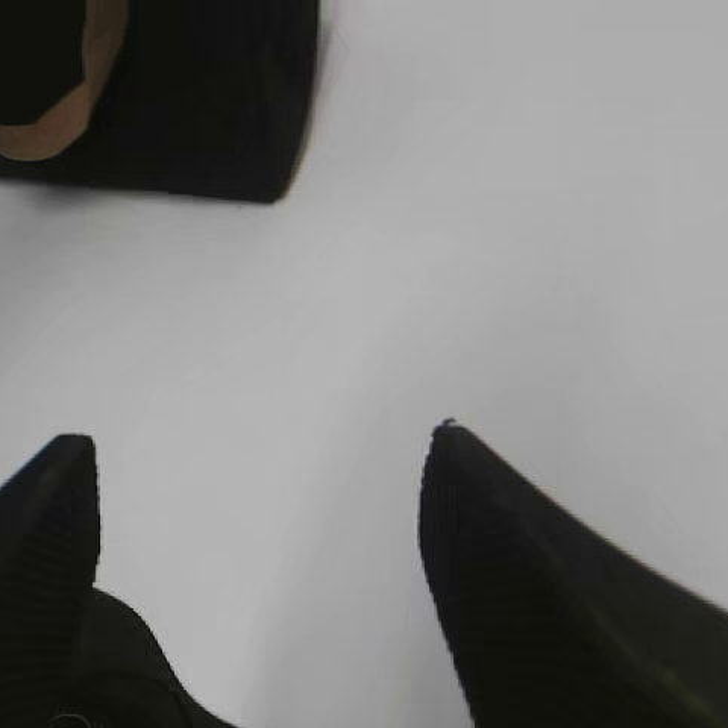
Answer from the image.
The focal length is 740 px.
Horizontally, the bag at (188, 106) is offset from the gripper to the left.
The gripper's remaining advance to be level with the bag is 298 mm.
From the wrist cam's viewpoint, getting the tool on the bag means going up.
